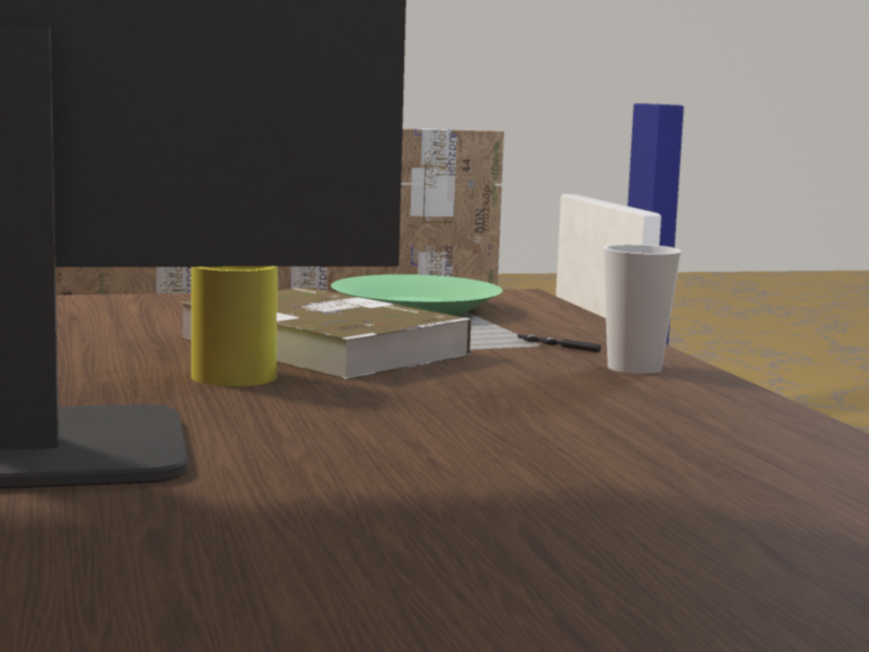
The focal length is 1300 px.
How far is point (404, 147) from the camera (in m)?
1.791
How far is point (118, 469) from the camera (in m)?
0.815
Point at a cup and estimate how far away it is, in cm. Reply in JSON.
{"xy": [638, 304], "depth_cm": 117.0}
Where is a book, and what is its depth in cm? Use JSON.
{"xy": [358, 334], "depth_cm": 114.1}
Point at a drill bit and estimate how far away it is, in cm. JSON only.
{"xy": [563, 342], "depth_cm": 129.1}
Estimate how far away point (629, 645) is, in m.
0.604
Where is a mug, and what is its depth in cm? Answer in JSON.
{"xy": [233, 325], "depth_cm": 107.8}
